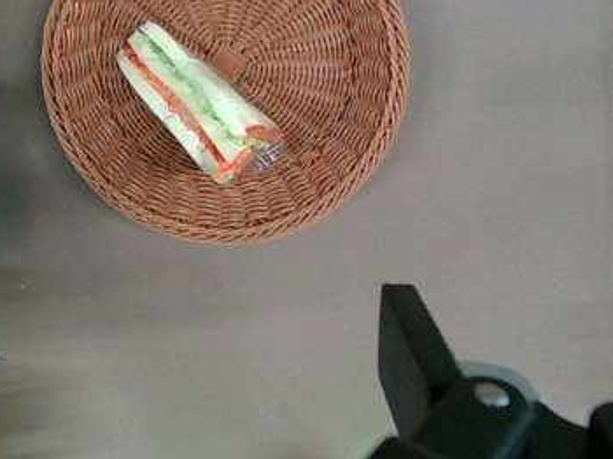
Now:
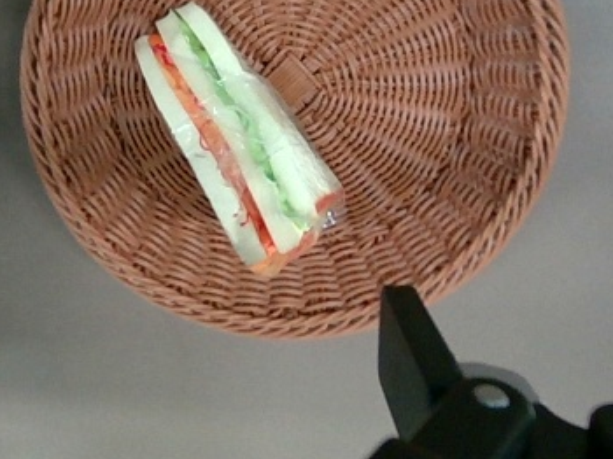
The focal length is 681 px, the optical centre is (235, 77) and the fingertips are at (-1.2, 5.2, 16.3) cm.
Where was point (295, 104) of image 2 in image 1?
[233, 76]
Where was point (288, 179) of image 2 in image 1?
[226, 118]
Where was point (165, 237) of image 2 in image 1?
[165, 188]
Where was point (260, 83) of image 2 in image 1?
[204, 65]
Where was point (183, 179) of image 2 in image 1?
[169, 146]
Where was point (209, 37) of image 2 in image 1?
[163, 41]
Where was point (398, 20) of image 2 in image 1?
[289, 4]
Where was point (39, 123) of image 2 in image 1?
[62, 121]
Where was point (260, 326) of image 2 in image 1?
[241, 234]
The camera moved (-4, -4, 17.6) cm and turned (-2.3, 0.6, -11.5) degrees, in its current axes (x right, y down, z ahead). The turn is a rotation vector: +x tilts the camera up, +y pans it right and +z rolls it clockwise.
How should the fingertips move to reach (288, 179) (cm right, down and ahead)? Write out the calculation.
Match in image 1: (226, 118)
Lens distortion: small
With the camera's turn undone = (226, 118) rotated by (2.3, -0.6, 11.5) degrees = (214, 87)
Shift in y = 87 − 179 = -92 px
Pixels from centre = 87 − 77 = 10 px
Depth = (focal length × move down − pixels from centre × move ahead) ÷ shift = (681 × (-4) − 10 × 17.6) ÷ (-92) = (-2724 − 176) ÷ (-92) = -2900 ÷ (-92) = 31.5 cm
Right of the camera = (x − centre x) × depth ÷ focal length = (288 − 235) × 31.5 ÷ 681 = 2.5 cm
Down from the camera = (y − centre y) × depth ÷ focal length = (179 − 77) × 31.5 ÷ 681 = 4.7 cm
Offset = (right, down, depth) − fingertips = (2.5, 4.7, 31.5) − (-1.2, 5.2, 16.3) = (3.7, -0.5, 15.2) cm
Between the fingers? no
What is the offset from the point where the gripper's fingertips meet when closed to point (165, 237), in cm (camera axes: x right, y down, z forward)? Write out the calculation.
Match in image 1: (165, 188)
Lens distortion: small
With the camera's turn undone = (165, 188) rotated by (2.3, -0.6, 11.5) degrees = (140, 144)
Shift in y = 144 − 237 = -93 px
Pixels from centre = 144 − 77 = 67 px
Depth = (focal length × move down − pixels from centre × move ahead) ÷ shift = (681 × (-4) − 67 × 17.6) ÷ (-93) = (-2724 − 1179.2) ÷ (-93) = -3903.2 ÷ (-93) = 42.0 cm
Right of the camera = (x − centre x) × depth ÷ focal length = (165 − 235) × 42.0 ÷ 681 = -4.3 cm
Down from the camera = (y − centre y) × depth ÷ focal length = (237 − 77) × 42.0 ÷ 681 = 9.9 cm
Offset = (right, down, depth) − fingertips = (-4.3, 9.9, 42.0) − (-1.2, 5.2, 16.3) = (-3.1, 4.7, 25.7) cm
Between the fingers? no
